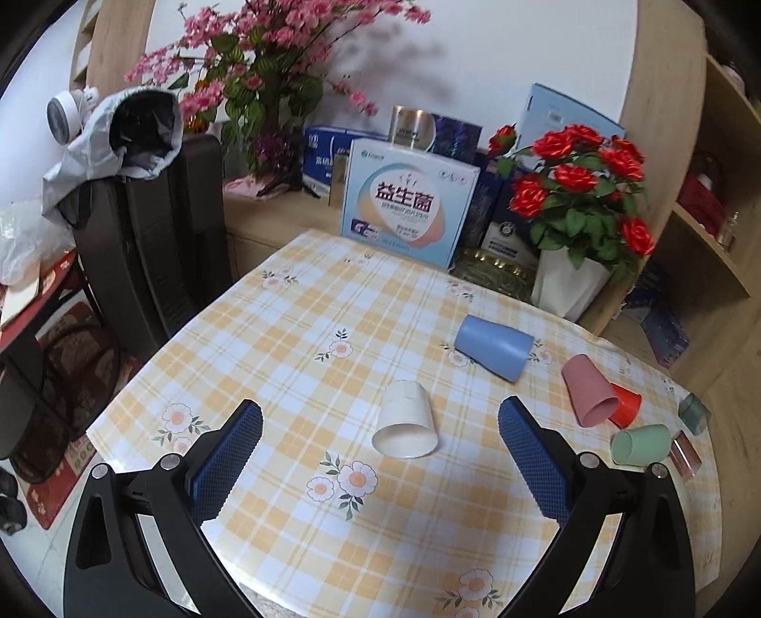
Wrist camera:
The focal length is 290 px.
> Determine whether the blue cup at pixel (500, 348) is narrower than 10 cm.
yes
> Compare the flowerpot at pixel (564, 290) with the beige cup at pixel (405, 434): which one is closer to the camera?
the beige cup
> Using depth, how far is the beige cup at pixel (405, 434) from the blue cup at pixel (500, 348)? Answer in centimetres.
approximately 17.2 cm
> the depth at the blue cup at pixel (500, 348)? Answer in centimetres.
approximately 37.2 cm
